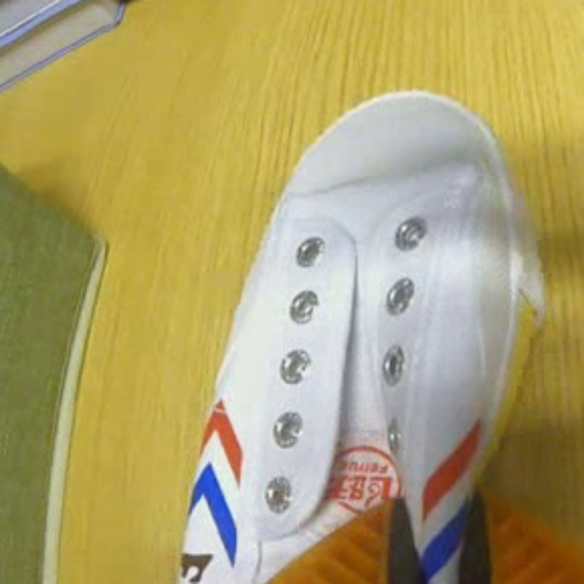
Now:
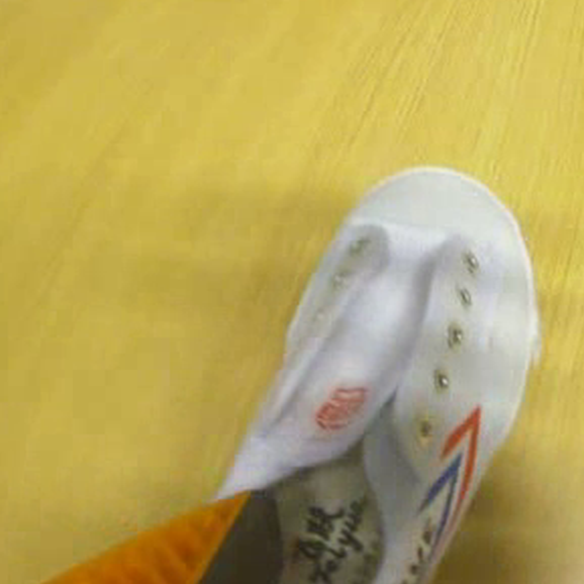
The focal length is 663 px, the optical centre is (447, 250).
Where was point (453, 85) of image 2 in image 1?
out of view
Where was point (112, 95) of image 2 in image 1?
[315, 117]
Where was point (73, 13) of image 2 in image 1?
[171, 63]
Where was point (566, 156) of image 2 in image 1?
out of view
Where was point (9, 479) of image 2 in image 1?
out of view
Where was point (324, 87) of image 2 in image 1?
out of view
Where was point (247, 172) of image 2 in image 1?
out of view
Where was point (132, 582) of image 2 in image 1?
on the gripper
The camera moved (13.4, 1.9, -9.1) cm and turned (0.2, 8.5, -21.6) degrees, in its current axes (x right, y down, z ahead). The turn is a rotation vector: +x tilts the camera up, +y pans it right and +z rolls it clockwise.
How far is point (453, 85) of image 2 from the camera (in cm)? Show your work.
In image 1: out of view, so can't triangulate
Estimated depth ≈ 35.4 cm
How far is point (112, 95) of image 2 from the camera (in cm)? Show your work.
In image 1: (315, 117)
Lens distortion: too large to triangulate
Estimated depth ≈ 35.2 cm
